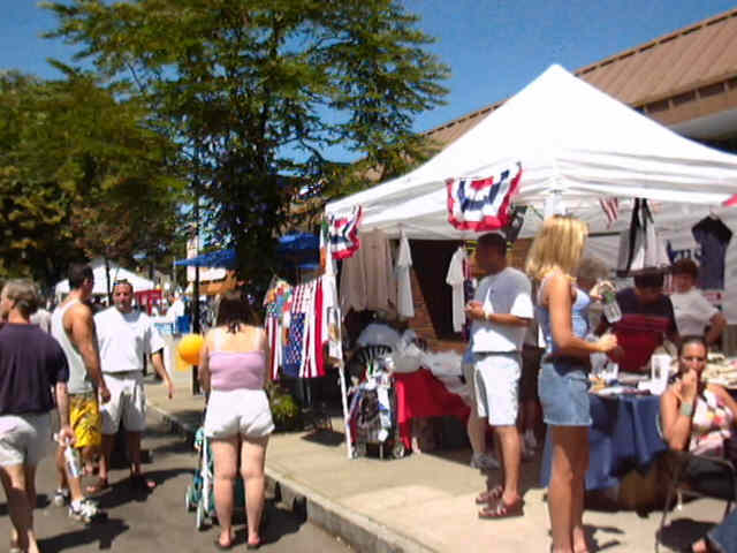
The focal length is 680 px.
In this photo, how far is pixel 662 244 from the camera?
24.5 feet

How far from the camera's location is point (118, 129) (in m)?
7.78

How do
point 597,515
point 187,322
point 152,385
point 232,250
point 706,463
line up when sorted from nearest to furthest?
point 706,463 → point 597,515 → point 232,250 → point 152,385 → point 187,322

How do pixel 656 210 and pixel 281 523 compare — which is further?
pixel 656 210

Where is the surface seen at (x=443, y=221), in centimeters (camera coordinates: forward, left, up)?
(813, -90, 65)

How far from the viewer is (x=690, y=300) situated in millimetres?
6320

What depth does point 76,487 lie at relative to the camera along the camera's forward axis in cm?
523

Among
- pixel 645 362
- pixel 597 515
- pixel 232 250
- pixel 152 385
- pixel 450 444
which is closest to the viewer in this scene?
pixel 597 515

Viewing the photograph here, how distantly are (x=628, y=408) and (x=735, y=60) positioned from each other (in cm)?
620

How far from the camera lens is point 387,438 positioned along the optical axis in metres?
6.87

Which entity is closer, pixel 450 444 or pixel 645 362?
pixel 645 362

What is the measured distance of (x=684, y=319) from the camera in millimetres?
6203

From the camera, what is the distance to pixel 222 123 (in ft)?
27.1

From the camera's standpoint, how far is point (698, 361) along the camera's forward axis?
13.3 ft

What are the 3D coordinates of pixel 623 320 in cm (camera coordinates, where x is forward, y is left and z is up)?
(595, -222, -39)

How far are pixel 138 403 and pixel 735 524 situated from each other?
487 centimetres

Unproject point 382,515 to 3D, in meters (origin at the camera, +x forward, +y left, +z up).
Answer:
(4.99, -0.10, -1.74)

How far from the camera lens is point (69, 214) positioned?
30.3 metres

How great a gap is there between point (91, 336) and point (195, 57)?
13.4 feet

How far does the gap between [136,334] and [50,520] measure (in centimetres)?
173

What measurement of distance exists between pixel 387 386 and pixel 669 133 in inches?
139

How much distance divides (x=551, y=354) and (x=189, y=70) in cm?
598
